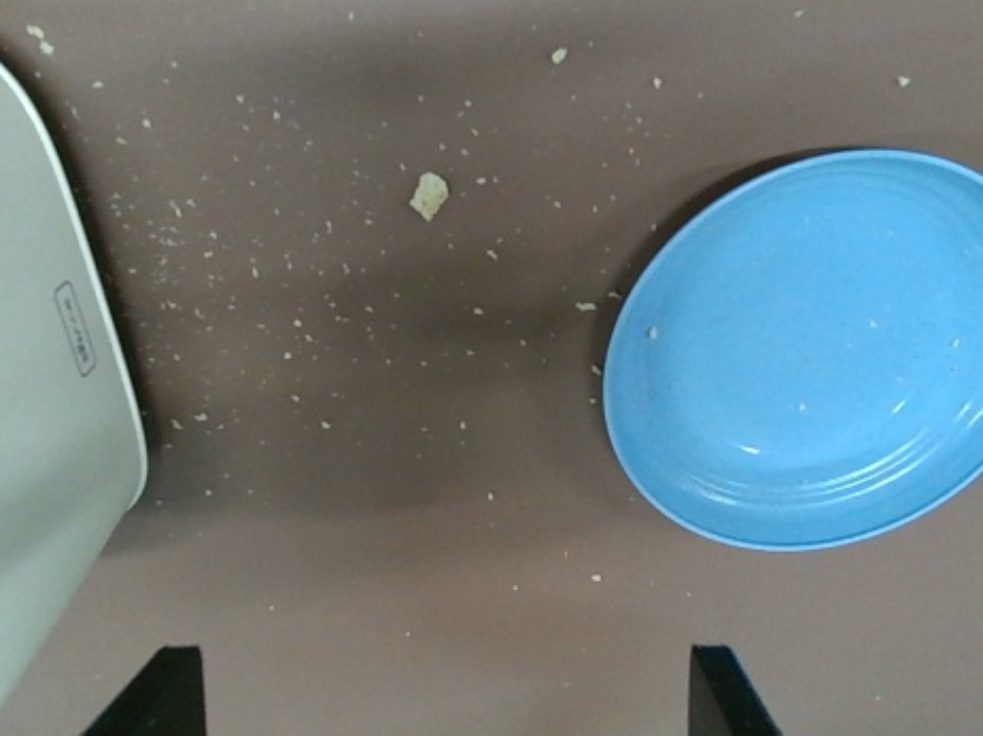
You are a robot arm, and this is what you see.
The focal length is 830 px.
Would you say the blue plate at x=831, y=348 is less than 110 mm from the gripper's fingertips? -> No
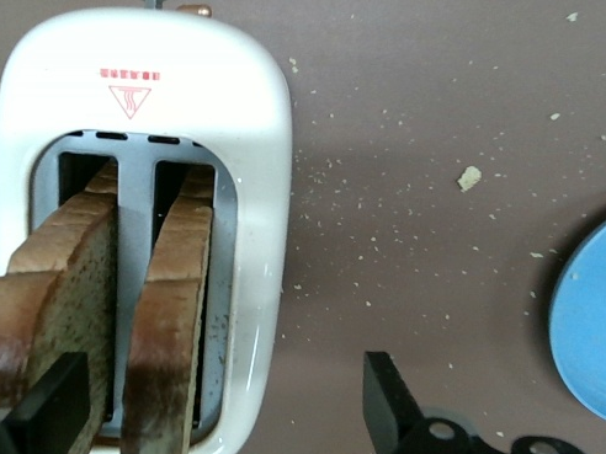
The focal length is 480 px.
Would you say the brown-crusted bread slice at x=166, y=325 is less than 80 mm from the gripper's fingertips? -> Yes
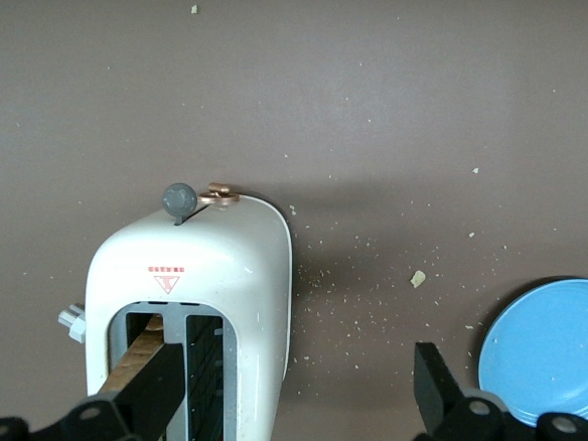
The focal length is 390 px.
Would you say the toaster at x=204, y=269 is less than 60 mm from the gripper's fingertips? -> No
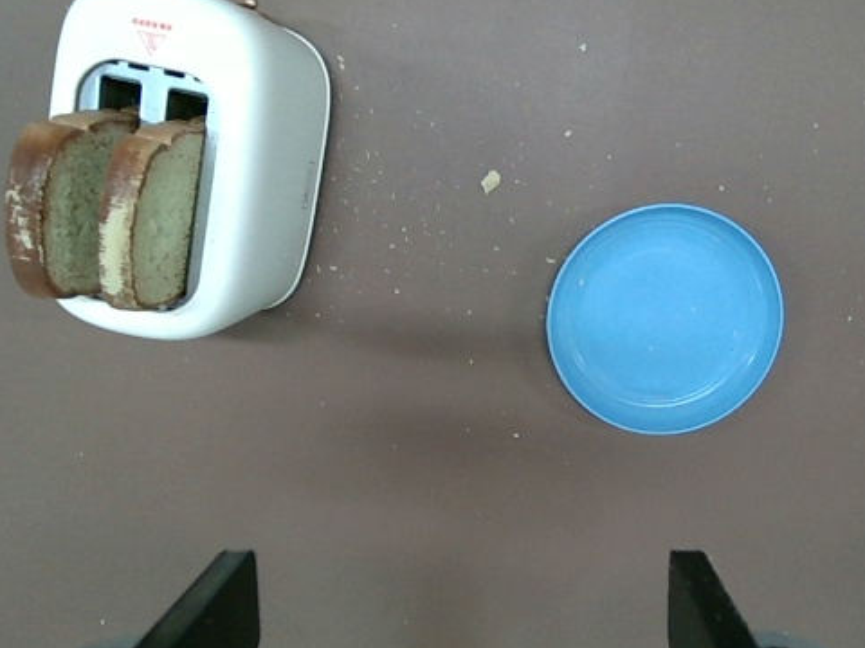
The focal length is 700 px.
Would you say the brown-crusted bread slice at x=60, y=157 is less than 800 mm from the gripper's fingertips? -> Yes
